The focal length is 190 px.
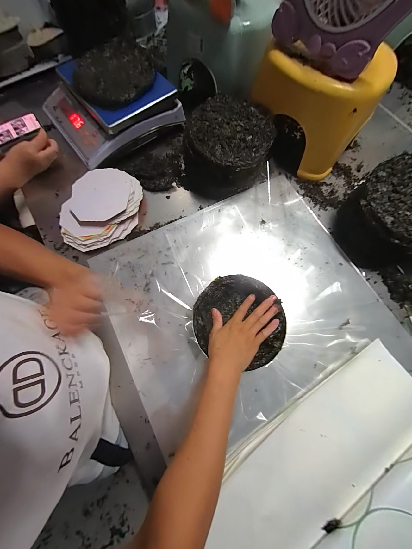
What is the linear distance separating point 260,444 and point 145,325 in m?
0.315

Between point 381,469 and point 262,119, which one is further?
point 262,119

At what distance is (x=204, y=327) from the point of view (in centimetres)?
37.1

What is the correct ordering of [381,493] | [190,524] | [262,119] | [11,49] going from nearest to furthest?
1. [190,524]
2. [381,493]
3. [262,119]
4. [11,49]

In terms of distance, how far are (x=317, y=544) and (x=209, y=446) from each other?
1.002ft

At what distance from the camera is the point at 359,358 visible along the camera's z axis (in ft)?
1.320

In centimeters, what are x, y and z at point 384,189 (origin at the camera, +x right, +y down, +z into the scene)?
(37.4, -17.9, 40.3)

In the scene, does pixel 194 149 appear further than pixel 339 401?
Yes

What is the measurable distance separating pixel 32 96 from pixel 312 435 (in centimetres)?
122.6

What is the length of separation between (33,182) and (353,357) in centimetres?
93.9

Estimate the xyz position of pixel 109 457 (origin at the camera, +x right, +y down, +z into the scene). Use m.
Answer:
(-0.188, 0.358, 0.376)

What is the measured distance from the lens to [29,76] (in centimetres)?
61.4

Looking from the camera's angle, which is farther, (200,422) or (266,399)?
(266,399)

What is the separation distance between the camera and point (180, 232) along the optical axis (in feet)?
1.634

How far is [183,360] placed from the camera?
41.2 cm

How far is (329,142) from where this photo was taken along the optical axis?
460 millimetres

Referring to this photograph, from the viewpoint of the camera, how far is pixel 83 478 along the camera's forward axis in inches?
13.80

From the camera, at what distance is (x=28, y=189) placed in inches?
22.17

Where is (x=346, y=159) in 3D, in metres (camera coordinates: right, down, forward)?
(0.416, -0.339, 0.567)

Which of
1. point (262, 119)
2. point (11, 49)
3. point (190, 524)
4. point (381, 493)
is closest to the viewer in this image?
point (190, 524)

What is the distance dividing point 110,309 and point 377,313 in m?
0.588

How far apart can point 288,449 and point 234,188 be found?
57.0cm

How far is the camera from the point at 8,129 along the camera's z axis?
538mm
